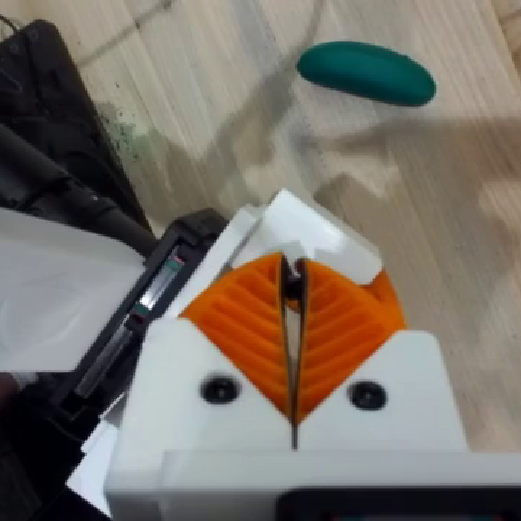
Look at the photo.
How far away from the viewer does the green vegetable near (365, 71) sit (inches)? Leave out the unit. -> 13.1
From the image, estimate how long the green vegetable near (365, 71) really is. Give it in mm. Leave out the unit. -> 89
